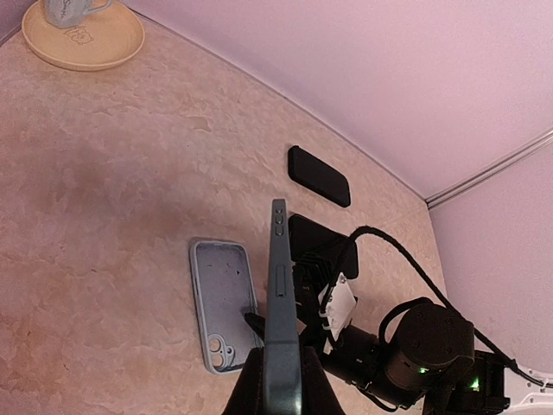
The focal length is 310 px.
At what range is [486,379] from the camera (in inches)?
8.32

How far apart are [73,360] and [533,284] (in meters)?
0.970

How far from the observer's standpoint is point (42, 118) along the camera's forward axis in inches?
10.70

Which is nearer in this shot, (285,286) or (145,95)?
(285,286)

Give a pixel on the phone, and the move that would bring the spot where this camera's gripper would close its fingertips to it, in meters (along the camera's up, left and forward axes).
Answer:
[278,285], offset (0.026, 0.001, -0.001)

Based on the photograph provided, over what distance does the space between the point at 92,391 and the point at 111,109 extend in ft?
1.070

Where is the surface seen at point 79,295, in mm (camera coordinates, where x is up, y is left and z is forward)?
(-82, 186, 238)

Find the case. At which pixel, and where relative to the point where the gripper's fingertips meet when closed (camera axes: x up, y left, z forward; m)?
(220, 298), offset (-0.053, 0.066, 0.242)

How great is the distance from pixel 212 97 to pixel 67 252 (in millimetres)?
339

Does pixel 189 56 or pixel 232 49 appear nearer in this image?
pixel 189 56

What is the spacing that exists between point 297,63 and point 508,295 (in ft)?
2.677

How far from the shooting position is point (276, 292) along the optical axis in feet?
0.297

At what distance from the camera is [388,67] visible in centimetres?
57.4

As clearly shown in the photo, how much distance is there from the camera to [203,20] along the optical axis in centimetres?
49.1

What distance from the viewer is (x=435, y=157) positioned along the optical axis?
0.808 meters

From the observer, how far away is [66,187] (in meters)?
0.268

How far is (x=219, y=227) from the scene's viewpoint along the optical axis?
14.94 inches

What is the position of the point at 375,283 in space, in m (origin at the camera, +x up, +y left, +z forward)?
(-0.142, -0.185, 0.547)
